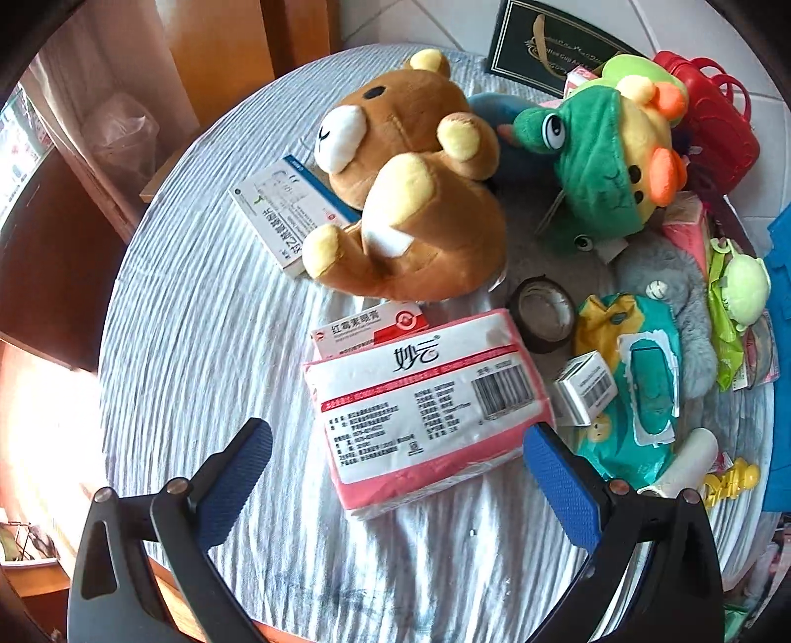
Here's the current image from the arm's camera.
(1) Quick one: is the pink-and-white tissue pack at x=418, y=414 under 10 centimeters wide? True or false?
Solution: True.
